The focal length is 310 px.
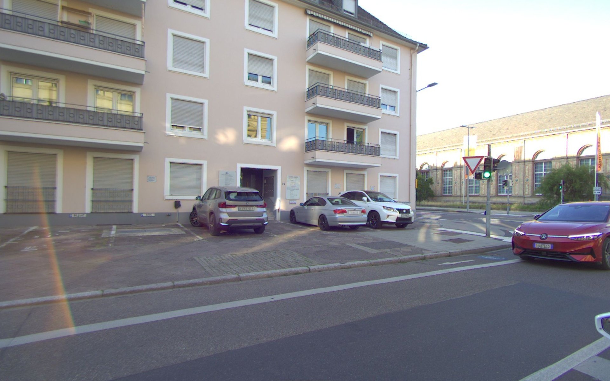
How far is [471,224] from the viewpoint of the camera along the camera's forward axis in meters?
16.6

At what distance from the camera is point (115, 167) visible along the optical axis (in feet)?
41.0

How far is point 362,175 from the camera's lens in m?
19.0

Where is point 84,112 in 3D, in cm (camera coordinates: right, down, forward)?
(-783, -271, 1098)

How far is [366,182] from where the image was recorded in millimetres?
19124

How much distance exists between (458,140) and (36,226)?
56.4m

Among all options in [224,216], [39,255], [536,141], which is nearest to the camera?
[39,255]

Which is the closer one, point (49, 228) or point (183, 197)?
point (49, 228)

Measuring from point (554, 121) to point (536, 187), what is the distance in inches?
429

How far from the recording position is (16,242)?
813 centimetres

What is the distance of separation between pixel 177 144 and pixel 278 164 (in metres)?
4.88

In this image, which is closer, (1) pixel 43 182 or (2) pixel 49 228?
(2) pixel 49 228

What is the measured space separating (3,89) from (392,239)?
46.6ft

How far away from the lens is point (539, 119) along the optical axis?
44363mm

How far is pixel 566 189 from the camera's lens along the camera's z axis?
3616cm

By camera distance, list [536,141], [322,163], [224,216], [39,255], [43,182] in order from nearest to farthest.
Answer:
[39,255], [224,216], [43,182], [322,163], [536,141]

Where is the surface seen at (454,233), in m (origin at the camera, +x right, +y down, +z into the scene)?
(5.91, 1.57, 12.57)

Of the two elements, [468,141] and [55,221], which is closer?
[55,221]

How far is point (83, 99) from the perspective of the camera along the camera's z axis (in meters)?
11.9

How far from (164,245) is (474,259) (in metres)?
8.14

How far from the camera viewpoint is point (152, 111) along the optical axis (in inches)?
516

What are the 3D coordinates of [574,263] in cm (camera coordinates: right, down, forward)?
(630, 160, 737)

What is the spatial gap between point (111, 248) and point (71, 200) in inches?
222
